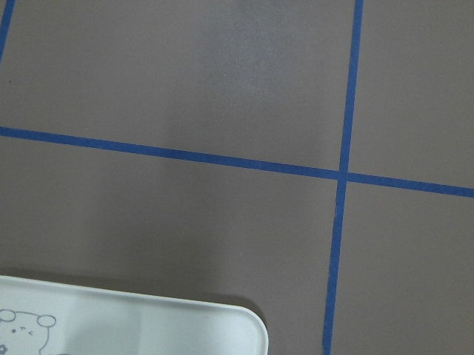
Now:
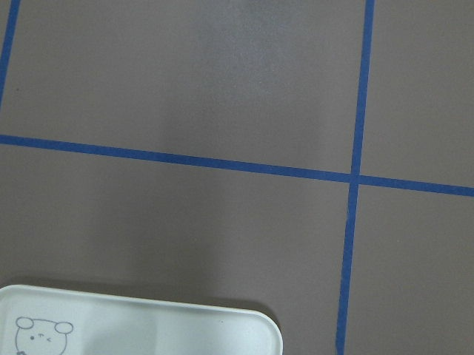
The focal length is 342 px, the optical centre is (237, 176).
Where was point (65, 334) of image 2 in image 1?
[47, 328]
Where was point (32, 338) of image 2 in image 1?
[13, 331]
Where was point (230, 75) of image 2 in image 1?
[221, 72]
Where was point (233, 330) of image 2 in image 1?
[219, 327]
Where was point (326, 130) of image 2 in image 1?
[315, 127]
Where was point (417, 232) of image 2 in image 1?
[405, 230]
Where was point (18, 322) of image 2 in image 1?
[0, 314]
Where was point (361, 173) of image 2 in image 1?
[349, 170]
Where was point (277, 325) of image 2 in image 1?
[263, 322]
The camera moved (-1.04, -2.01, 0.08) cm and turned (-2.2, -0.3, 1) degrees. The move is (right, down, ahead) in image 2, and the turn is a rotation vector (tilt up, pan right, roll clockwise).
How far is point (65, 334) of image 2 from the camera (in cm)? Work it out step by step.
Same point in image 1: (47, 328)
Lens distortion: small
Corrected for the turn = (47, 328) rotated by (2.2, 0.3, -1) degrees = (55, 315)
Shift in y = 315 - 334 = -19 px
Pixels from centre = 315 - 176 = 139 px
Depth = (focal length · move down - pixels from centre · move ahead) / shift = (342 · (-2.01) - 139 · 0.08) / (-19) = (-687.42 - 11.12) / (-19) = -698.54 / (-19) = 36.8 cm
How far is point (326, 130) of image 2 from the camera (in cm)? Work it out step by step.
Same point in image 1: (315, 127)
Lens distortion: small
Corrected for the turn = (315, 127) rotated by (2.2, 0.3, -1) degrees = (316, 112)
Shift in y = 112 - 130 = -18 px
Pixels from centre = 112 - 176 = -64 px
Depth = (focal length · move down - pixels from centre · move ahead) / shift = (342 · (-2.01) - (-64) · 0.08) / (-18) = (-687.42 - (-5.12)) / (-18) = -682.3 / (-18) = 37.9 cm
